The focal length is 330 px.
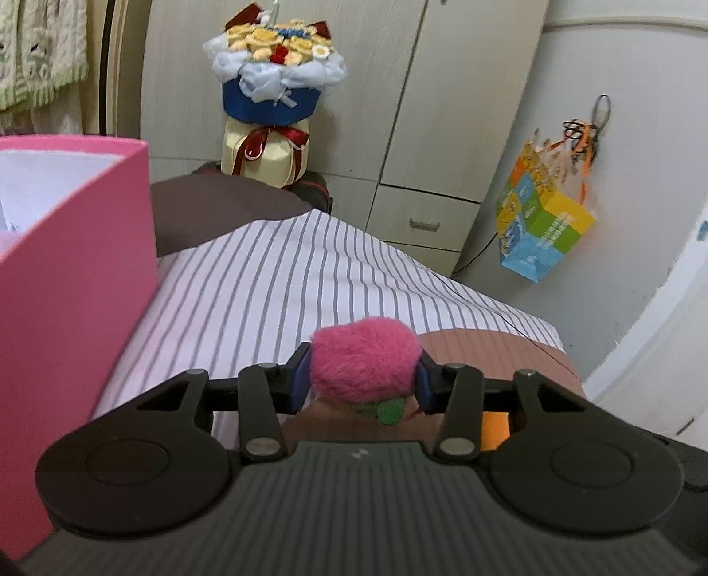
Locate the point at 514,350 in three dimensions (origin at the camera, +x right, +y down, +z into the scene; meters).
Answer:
(0.141, 0.057, 0.264)

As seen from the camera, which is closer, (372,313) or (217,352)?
(217,352)

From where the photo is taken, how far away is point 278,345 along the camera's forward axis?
21.0cm

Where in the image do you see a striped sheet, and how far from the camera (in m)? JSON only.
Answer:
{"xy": [265, 287], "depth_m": 0.244}

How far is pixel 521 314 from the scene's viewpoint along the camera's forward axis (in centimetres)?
32.2

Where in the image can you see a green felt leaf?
[390,410]

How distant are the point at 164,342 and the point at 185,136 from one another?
78.7 centimetres

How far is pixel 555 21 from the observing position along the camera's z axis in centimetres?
58.5

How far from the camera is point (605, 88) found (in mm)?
457

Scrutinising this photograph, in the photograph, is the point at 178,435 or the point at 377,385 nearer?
the point at 178,435

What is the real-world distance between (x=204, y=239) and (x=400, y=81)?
0.706m

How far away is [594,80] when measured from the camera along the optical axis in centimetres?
49.1

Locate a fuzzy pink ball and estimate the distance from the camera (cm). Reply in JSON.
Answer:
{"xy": [363, 357], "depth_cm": 13.3}

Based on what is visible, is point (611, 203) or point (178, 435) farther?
point (611, 203)

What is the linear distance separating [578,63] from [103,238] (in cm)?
95.8

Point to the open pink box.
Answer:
[66, 265]

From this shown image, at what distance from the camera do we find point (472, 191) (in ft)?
3.117

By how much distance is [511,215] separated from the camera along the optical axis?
25.77 inches

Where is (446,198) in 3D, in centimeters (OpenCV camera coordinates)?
(28.4, -27.2, 96.1)

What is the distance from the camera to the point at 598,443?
5.2 centimetres

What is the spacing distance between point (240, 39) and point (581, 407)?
66.4 centimetres
